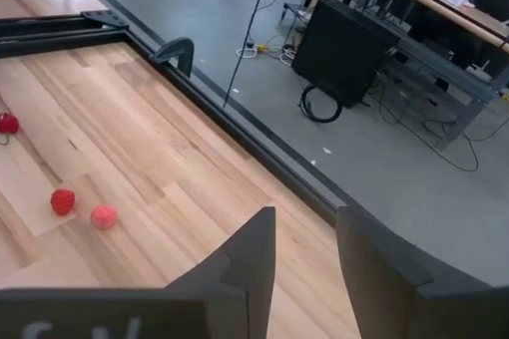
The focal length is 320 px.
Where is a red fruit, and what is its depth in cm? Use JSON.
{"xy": [64, 198], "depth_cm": 34.5}
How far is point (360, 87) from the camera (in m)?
2.339
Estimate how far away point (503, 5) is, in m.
2.300
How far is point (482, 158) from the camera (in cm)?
268.4
